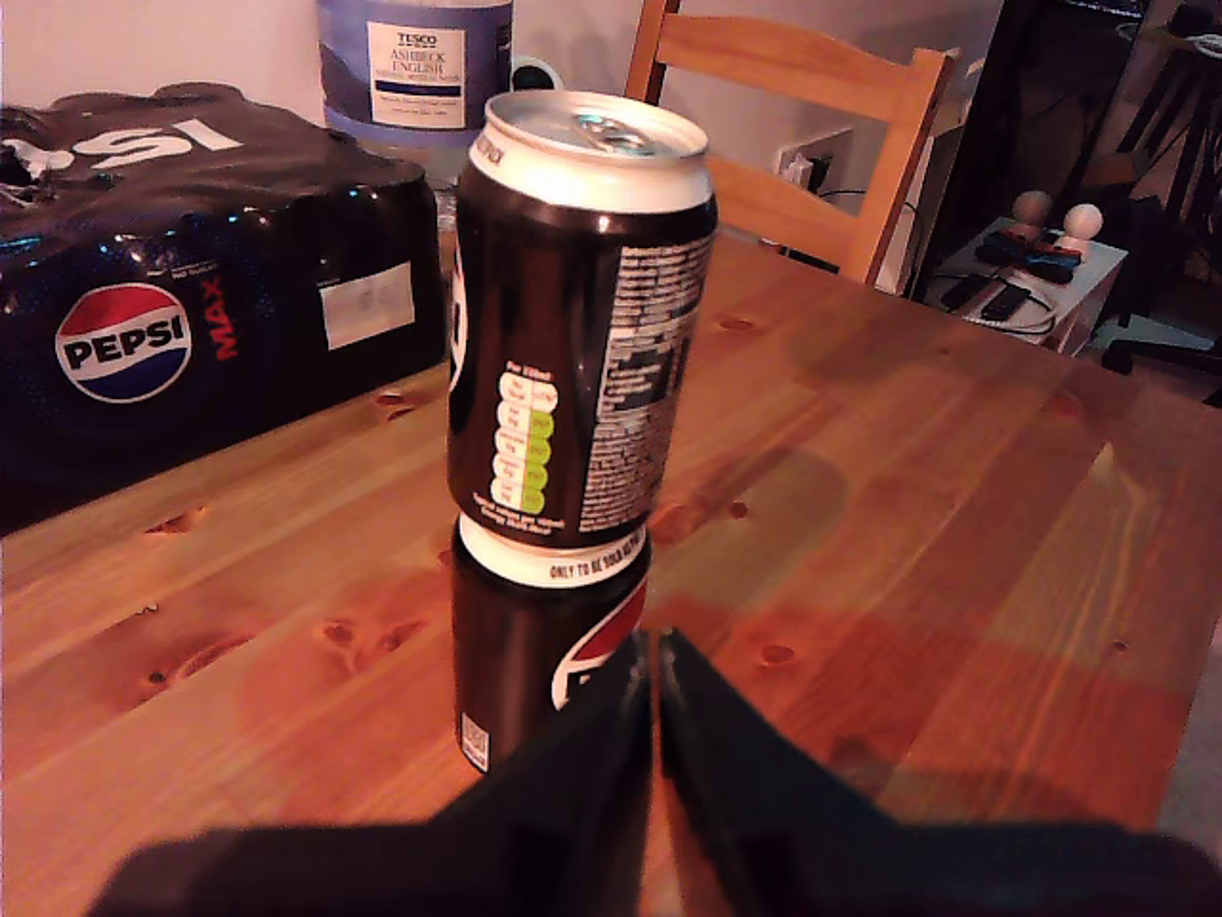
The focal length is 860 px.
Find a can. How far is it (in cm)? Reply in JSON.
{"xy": [587, 209], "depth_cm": 18.7}
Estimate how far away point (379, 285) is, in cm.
49.6
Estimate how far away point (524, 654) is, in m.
0.267
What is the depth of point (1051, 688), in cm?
38.3
